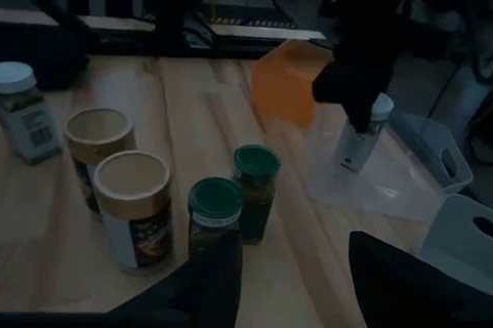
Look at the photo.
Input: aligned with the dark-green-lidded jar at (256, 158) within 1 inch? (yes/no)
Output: No.
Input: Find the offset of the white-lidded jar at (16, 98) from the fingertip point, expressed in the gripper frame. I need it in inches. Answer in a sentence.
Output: For the tool tip to get to the white-lidded jar at (16, 98), move it 10.8 inches left, 0.8 inches up and 10.2 inches forward.
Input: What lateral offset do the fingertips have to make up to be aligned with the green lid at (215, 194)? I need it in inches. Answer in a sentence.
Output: Lining my fingers up with the green lid at (215, 194) takes a sideways move of 2.1 inches left.
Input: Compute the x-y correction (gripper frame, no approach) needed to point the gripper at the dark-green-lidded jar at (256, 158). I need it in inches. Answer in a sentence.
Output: The alignment correction needed for the dark-green-lidded jar at (256, 158) in the tool frame is 0.9 inches left and 1.1 inches down.
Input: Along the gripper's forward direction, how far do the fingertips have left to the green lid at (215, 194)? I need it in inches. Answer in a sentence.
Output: The along-axis distance from the fingertips to the green lid at (215, 194) works out to 6.1 inches.
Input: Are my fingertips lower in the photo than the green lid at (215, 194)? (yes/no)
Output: Yes.
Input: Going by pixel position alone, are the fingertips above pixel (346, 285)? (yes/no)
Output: Yes.
